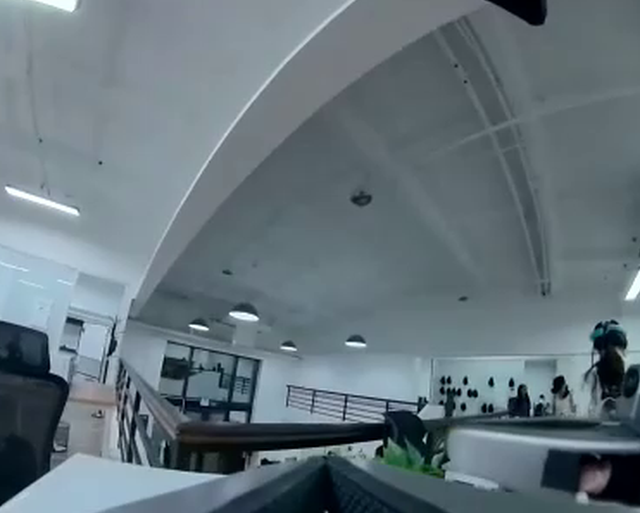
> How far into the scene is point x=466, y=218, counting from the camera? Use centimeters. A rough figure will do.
It's about 316 cm away.
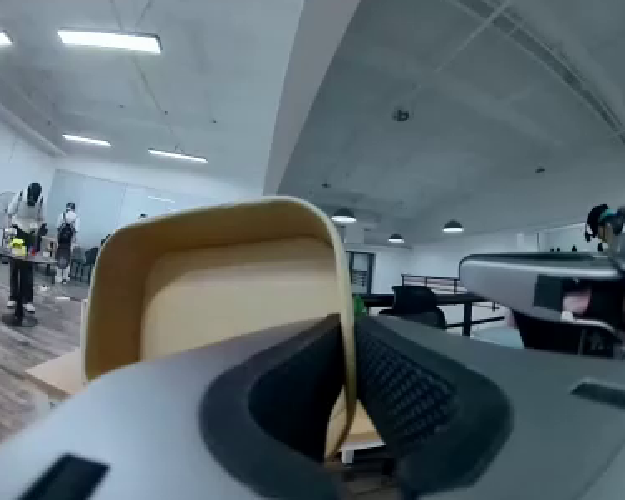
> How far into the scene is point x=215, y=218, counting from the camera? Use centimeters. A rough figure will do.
It's about 15 cm away.
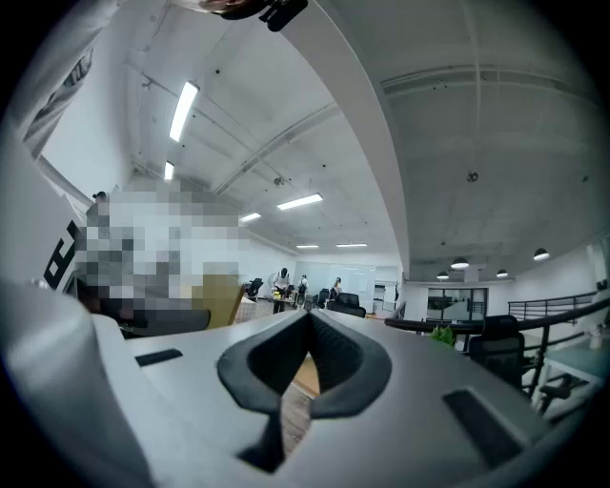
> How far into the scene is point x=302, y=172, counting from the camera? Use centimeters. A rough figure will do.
It's about 314 cm away.
